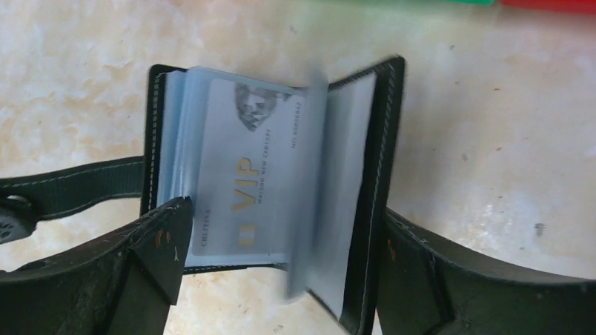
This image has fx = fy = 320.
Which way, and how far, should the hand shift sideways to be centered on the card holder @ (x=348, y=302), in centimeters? right by 2.7 cm
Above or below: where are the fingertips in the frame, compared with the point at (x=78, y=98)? below
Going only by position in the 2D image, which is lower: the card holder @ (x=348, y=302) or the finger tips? the card holder @ (x=348, y=302)
